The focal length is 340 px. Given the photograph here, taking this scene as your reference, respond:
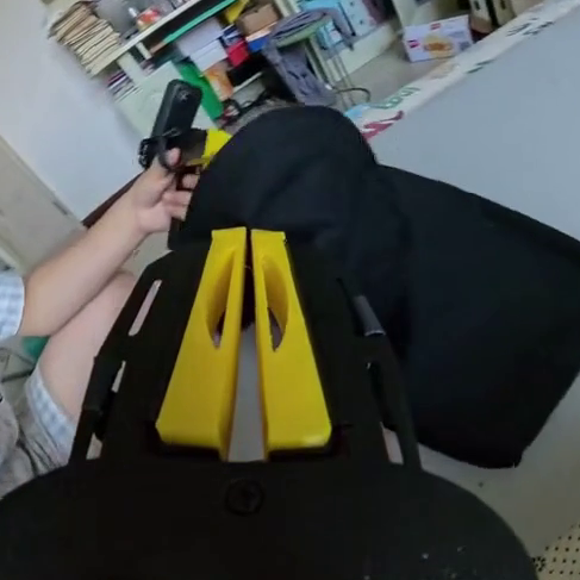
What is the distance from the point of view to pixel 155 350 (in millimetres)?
75

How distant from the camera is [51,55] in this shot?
1.744 m

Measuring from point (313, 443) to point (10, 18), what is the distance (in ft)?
10.549

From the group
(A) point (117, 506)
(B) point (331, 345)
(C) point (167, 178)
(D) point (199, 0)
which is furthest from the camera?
(D) point (199, 0)

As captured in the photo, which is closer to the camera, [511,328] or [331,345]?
[331,345]

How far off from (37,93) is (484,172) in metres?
3.006

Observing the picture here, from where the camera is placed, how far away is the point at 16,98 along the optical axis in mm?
1814

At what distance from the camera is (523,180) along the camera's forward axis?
0.887 feet

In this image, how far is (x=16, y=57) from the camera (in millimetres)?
1634

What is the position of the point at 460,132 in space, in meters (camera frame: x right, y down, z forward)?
(0.211, -0.182, 0.355)

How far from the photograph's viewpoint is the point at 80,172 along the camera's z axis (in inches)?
94.93

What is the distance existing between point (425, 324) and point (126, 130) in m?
2.853

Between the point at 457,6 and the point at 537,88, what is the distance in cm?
273.8

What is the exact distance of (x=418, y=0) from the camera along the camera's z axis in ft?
6.604

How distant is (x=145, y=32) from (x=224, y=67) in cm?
70.9

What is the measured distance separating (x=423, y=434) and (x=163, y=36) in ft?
8.131

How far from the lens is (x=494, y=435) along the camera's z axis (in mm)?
180

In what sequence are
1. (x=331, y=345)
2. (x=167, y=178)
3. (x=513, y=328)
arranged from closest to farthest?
(x=331, y=345) < (x=513, y=328) < (x=167, y=178)

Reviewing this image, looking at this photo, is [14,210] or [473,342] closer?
[473,342]

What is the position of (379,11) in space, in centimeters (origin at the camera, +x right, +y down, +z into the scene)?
(74.1, -205.1, 196.7)

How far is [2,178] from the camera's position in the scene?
1819mm

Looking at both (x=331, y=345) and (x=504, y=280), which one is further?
(x=504, y=280)

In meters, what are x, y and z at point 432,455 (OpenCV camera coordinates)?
(0.091, 0.105, 0.193)
